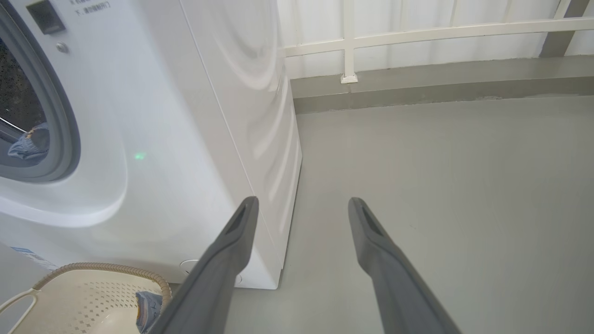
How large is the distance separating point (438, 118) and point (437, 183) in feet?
1.196

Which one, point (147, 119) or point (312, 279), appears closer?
point (147, 119)

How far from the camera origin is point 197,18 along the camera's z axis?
202mm

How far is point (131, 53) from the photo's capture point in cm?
16.2

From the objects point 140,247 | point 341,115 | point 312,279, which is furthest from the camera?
point 341,115

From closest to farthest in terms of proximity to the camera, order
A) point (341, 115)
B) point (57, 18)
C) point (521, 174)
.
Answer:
point (57, 18) < point (521, 174) < point (341, 115)

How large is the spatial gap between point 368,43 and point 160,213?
3.343ft

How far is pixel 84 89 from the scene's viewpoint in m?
0.207

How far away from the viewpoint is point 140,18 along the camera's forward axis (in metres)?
0.148

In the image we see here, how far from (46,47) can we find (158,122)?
0.116 m

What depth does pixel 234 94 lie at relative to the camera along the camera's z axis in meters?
0.274

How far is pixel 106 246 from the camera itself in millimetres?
384

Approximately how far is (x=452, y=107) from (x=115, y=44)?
1.042m

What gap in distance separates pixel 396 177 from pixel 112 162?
24.67 inches

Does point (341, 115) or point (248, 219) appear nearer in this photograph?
point (248, 219)

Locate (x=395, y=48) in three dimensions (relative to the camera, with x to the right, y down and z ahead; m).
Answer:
(0.467, -0.638, 1.052)

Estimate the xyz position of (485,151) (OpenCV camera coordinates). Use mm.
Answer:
(562, -97, 657)

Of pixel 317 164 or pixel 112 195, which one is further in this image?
pixel 317 164

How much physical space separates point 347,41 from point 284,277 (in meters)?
0.949

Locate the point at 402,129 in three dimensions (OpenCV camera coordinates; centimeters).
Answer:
(38.3, -19.8, 81.3)

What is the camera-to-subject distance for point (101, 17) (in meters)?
0.148

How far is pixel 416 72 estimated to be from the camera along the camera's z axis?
101.2 centimetres

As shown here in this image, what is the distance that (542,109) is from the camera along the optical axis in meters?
0.769
